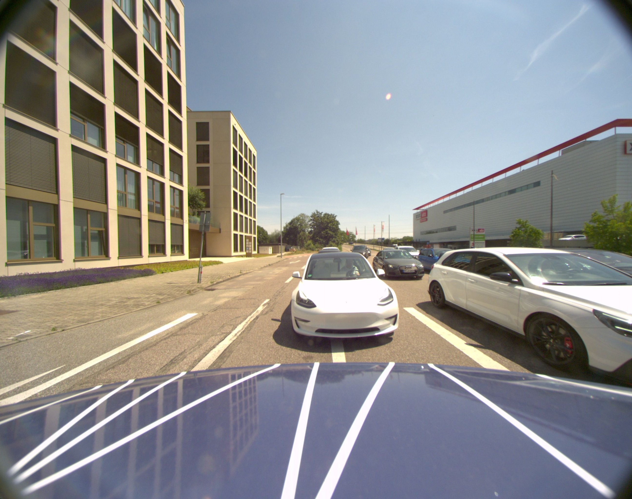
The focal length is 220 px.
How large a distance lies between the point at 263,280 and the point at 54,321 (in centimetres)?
784

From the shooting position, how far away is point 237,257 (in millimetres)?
34971

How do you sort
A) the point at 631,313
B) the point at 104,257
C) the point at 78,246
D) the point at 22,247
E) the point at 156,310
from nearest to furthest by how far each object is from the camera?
the point at 631,313, the point at 156,310, the point at 22,247, the point at 78,246, the point at 104,257

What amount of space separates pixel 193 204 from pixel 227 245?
7.69m

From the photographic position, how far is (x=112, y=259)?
1488 centimetres

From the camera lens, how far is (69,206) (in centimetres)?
1234

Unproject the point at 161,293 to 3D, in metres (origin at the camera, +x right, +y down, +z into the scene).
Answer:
(-6.42, 1.70, 9.15)

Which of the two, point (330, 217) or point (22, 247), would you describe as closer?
point (22, 247)

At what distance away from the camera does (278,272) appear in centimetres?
1628

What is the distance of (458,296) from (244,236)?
40.1 metres

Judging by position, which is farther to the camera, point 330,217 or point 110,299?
point 330,217

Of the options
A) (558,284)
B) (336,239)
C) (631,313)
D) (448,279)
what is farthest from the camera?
(336,239)

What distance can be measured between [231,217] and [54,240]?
77.7 ft

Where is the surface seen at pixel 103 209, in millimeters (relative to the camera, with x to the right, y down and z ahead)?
(-13825, -2704, 14316)

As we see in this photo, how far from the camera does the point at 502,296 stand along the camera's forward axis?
11.1 feet

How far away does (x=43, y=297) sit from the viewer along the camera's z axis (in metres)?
7.88

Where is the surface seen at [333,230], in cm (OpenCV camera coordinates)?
(561, -732, 7707)

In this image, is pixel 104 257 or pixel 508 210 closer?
pixel 104 257

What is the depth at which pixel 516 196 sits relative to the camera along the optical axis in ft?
252

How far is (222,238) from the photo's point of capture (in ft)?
115

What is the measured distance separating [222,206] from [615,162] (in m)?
85.3

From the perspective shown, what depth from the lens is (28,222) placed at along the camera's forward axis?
39.8 ft

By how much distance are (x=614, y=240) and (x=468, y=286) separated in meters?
38.3
